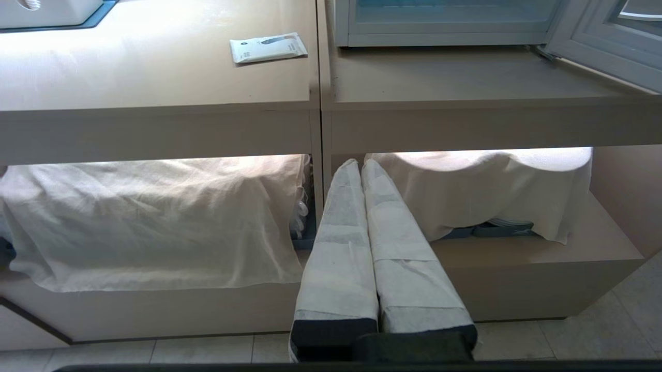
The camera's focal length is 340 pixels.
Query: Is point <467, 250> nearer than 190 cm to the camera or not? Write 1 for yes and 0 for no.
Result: 1
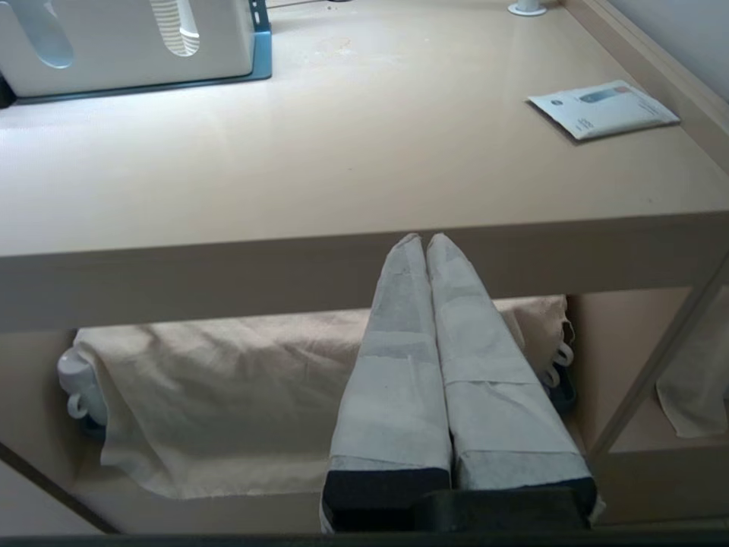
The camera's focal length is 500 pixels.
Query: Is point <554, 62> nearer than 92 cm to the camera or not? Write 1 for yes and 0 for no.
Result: 1
